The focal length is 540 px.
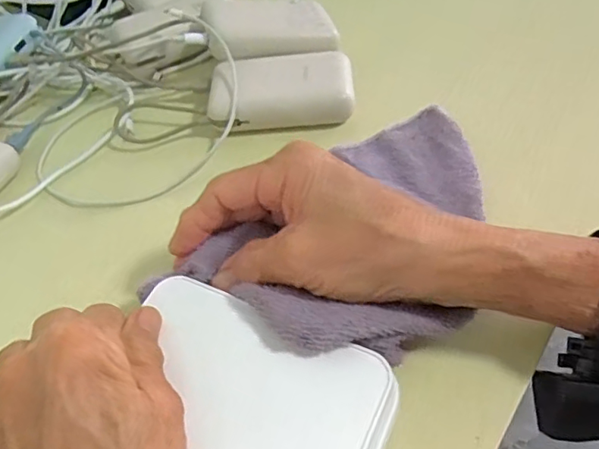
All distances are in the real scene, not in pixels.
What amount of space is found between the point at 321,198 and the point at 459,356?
110 millimetres

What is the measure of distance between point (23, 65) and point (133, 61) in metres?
0.084

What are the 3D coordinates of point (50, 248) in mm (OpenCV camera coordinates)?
(-159, 15, 348)

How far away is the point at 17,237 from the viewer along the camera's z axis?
354 mm

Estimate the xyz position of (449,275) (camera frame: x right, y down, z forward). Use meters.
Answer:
(0.063, 0.021, 0.228)

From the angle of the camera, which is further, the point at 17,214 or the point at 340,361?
the point at 17,214

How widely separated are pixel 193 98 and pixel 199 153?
0.055 metres

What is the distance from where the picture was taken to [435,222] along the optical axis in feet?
0.767

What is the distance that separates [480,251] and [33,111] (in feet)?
1.221

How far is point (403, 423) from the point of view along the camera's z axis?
252 millimetres

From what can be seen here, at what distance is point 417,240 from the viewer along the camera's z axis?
0.743 feet

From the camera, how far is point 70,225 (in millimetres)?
356

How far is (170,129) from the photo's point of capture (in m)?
0.404

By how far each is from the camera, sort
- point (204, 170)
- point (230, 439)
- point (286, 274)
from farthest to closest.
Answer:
point (204, 170)
point (286, 274)
point (230, 439)

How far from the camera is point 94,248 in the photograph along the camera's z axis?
0.342 m

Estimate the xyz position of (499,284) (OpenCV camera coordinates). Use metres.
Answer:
(0.084, 0.025, 0.229)

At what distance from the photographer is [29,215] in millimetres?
364

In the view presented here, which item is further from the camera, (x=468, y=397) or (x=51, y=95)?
(x=51, y=95)

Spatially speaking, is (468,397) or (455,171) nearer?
(468,397)

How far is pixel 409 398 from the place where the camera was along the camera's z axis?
25.9 centimetres

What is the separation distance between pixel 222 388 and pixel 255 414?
0.72 inches

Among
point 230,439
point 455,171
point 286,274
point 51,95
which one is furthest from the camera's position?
point 51,95

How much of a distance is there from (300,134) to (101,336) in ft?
0.753
